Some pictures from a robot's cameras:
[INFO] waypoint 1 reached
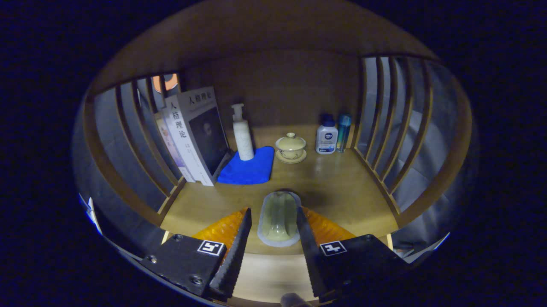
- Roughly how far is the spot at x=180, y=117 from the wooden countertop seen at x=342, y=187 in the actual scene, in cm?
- Approx. 38.9 centimeters.
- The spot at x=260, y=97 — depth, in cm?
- Approx. 34.0 centimeters.
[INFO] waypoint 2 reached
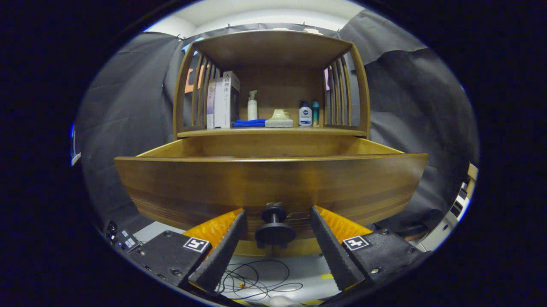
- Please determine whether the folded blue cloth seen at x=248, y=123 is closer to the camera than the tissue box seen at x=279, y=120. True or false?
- False.
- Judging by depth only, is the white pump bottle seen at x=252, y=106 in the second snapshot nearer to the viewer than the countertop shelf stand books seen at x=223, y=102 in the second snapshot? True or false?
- False.
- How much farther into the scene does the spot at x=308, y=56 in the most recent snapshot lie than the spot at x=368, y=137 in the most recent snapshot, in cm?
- Approx. 10.1 centimeters.
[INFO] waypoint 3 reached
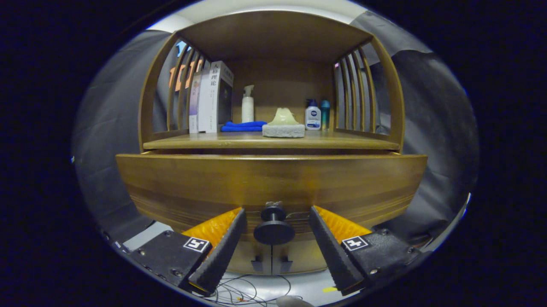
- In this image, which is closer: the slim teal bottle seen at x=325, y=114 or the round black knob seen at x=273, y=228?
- The round black knob.
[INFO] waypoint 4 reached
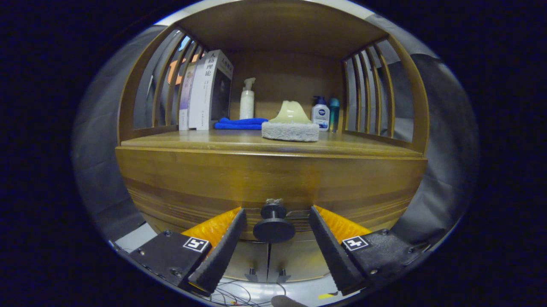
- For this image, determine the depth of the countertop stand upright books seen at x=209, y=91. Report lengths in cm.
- Approx. 27.2 centimeters.
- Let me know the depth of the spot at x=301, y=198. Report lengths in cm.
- Approx. 13.5 centimeters.
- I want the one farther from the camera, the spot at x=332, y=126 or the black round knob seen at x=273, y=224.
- The spot at x=332, y=126.
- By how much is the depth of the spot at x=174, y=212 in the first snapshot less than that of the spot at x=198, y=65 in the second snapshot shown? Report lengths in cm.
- 9.5 centimeters.
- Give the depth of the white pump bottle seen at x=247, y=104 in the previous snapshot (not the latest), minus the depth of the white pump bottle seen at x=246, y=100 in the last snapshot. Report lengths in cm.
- 6.4 centimeters.
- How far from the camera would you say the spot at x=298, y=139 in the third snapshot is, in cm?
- Approx. 20.7 centimeters.
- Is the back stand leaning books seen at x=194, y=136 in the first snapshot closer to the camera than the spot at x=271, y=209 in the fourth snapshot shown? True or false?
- False.
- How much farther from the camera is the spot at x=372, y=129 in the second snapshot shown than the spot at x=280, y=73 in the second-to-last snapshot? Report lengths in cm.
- 33.6 centimeters.
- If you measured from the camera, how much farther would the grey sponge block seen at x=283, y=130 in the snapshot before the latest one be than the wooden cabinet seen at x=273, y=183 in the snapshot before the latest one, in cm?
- Approx. 8.4 centimeters.
